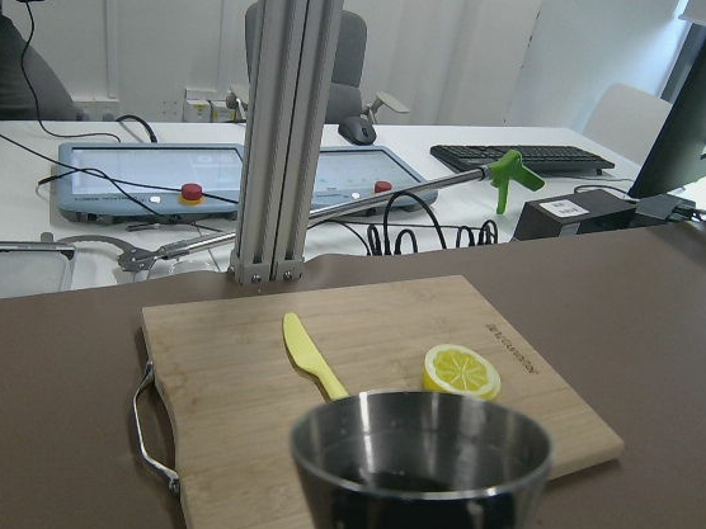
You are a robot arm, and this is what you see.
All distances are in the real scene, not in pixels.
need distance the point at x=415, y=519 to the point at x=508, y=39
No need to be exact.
roughly 8 feet

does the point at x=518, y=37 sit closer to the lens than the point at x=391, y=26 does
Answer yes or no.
yes

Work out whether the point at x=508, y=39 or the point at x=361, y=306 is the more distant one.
the point at x=508, y=39

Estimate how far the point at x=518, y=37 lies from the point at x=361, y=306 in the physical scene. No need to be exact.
roughly 7 feet

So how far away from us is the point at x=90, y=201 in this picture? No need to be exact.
roughly 3 feet

